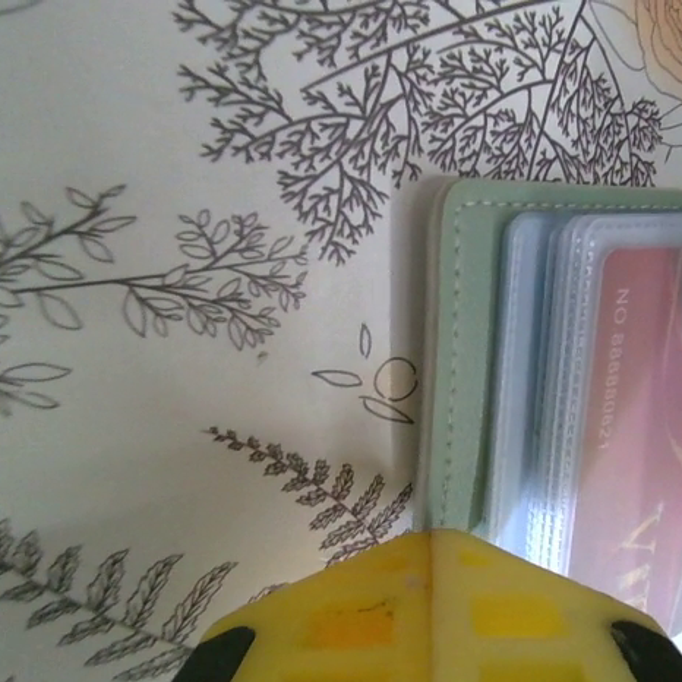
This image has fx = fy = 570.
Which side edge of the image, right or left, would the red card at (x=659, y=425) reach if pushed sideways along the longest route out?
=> left
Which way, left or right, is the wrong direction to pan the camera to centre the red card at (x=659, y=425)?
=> left
